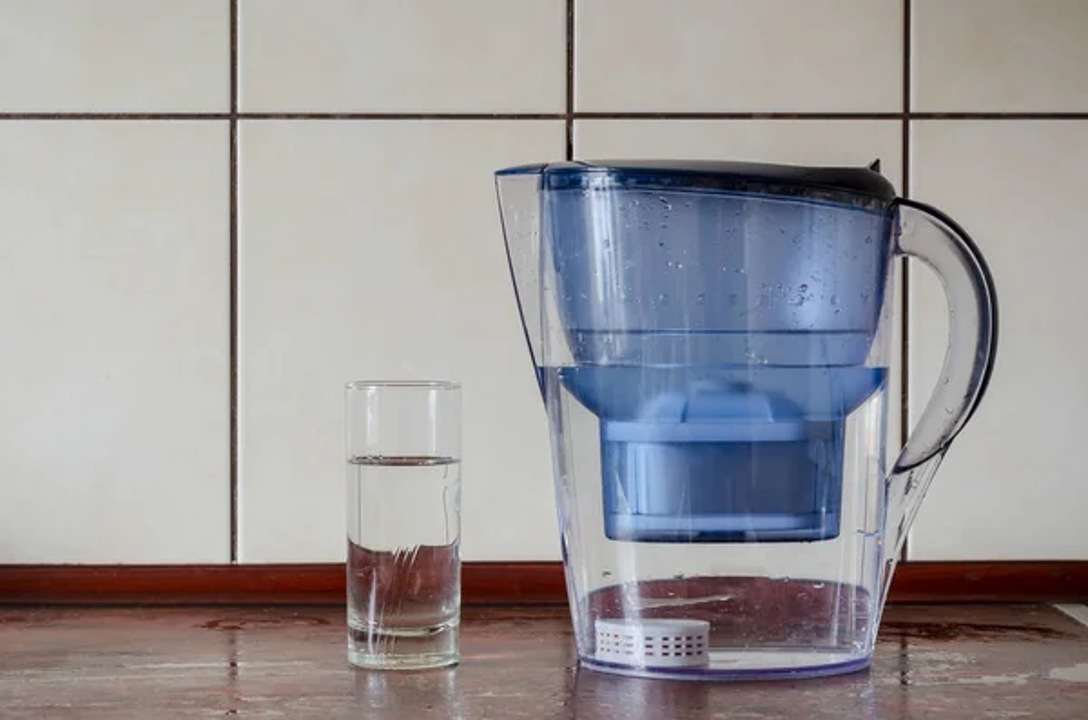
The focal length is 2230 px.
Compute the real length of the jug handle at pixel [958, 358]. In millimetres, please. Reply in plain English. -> Measured end to end, the jug handle at pixel [958, 358] is approximately 184 mm.
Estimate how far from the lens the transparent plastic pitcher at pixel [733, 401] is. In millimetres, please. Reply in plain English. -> From the viewpoint of this photo, the transparent plastic pitcher at pixel [733, 401] is 1117 mm away.
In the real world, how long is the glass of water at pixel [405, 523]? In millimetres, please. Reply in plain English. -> The real-world length of the glass of water at pixel [405, 523] comes to approximately 148 mm.
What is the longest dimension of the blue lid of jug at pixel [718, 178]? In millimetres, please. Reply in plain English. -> The longest measurement of the blue lid of jug at pixel [718, 178] is around 196 mm.
